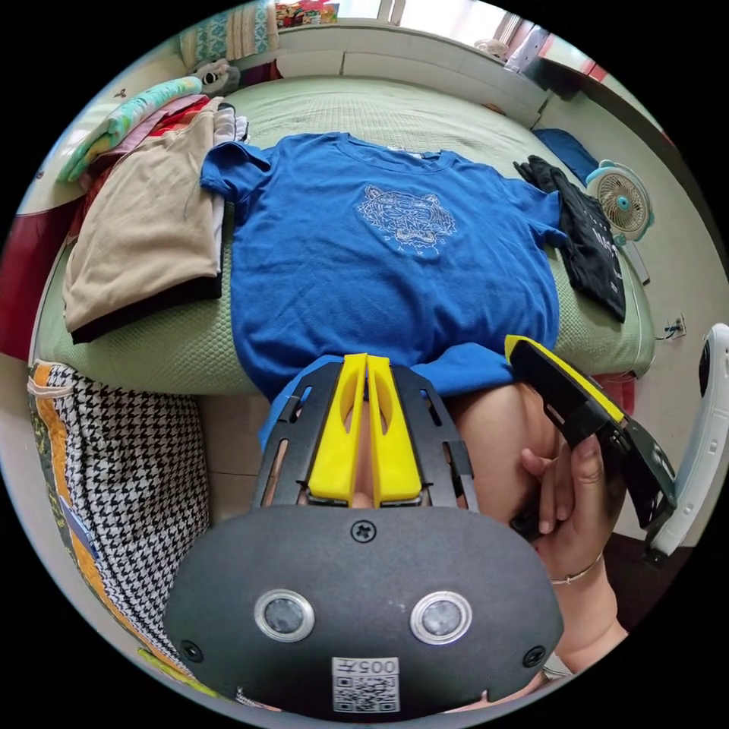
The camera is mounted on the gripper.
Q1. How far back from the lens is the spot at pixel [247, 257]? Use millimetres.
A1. Approx. 199 mm.

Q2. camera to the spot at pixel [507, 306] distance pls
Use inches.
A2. Approx. 8.8 in.

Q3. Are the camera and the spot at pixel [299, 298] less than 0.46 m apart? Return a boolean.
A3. True

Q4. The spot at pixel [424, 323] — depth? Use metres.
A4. Approx. 0.214 m.

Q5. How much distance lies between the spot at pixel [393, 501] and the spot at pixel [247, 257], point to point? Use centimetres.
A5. Approx. 26.3 cm.

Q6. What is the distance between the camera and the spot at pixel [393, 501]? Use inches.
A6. Approx. 2.4 in.

